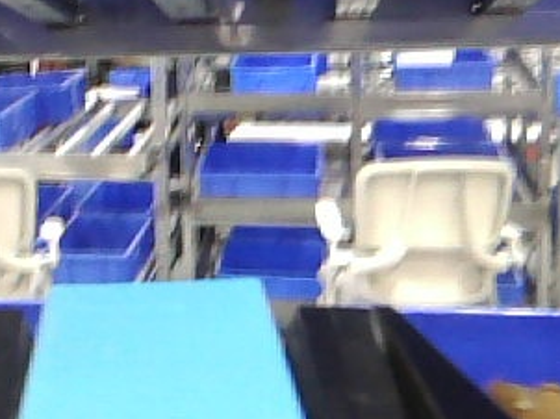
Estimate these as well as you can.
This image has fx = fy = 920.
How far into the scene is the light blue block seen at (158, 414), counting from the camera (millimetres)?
91
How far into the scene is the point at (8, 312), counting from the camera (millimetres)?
112
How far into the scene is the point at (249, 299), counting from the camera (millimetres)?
113
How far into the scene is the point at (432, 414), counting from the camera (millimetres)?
92
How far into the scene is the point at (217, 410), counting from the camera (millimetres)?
92
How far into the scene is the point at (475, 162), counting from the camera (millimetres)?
2247
